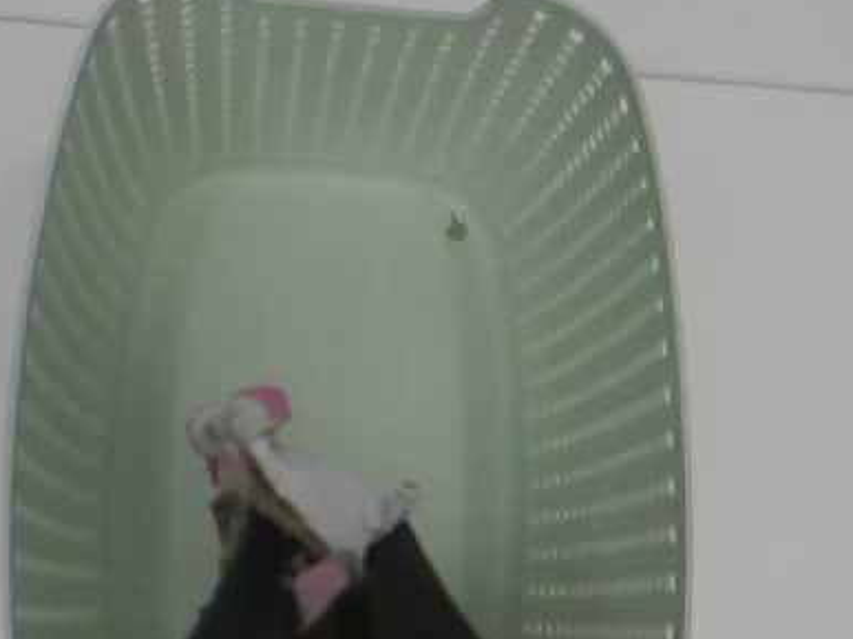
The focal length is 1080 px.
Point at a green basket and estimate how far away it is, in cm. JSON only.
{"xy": [593, 500], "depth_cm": 29.8}
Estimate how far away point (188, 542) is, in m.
0.325
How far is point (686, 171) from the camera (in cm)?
38.9
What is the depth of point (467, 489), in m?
0.339
